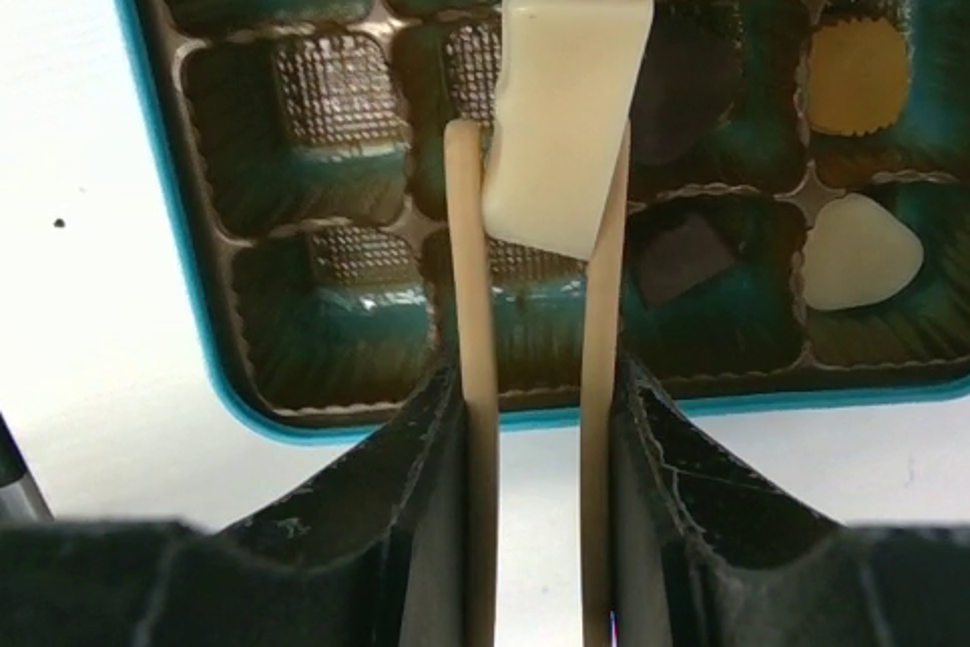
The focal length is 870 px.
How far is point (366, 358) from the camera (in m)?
0.193
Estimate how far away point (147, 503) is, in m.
0.267
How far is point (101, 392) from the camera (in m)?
0.256
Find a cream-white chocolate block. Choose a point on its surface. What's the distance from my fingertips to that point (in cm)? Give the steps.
Where the fingertips would meet: pixel (540, 366), depth ~ 15.0 cm
Cream-white chocolate block: pixel (575, 3), depth ~ 9.7 cm
Forward = object depth - fingertip depth = 9.7 - 15.0 = -5.3 cm
Right of the fingertips ~ 0.4 cm
Down from the fingertips ~ -4.6 cm
Total distance = sqrt(forward**2 + right**2 + down**2) = sqrt((-5.3)**2 + 0.4**2 + (-4.6)**2) = 7.0 cm
